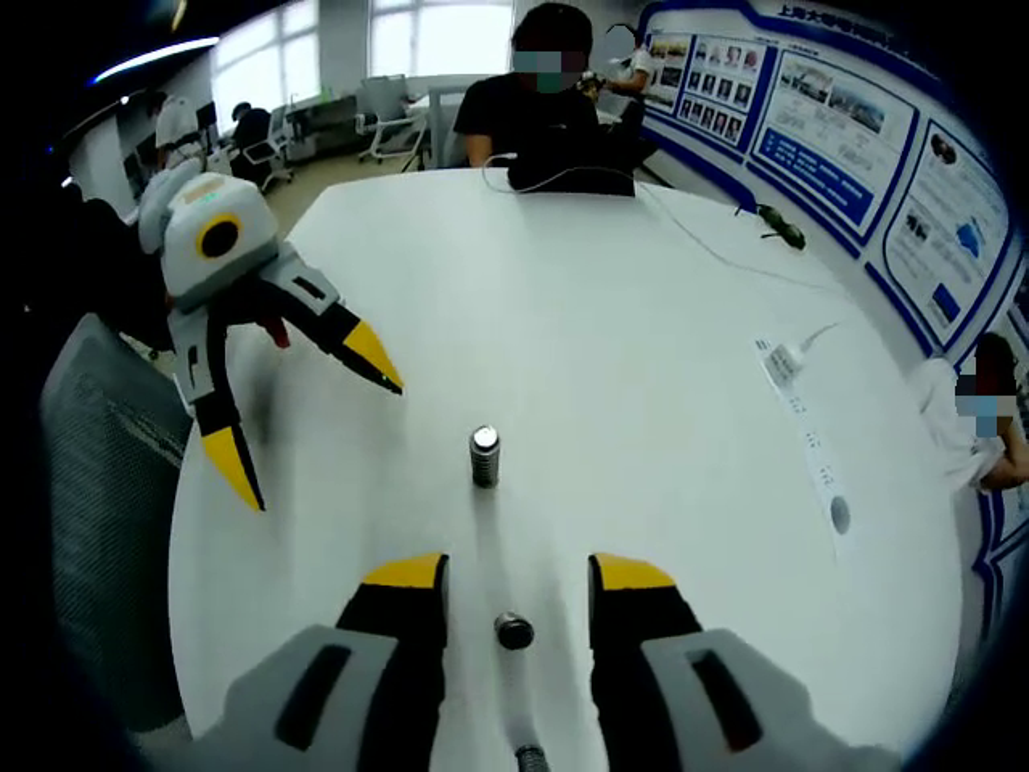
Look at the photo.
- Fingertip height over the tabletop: 7cm
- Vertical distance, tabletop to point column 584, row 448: 0cm
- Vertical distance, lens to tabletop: 20cm
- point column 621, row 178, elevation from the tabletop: 3cm
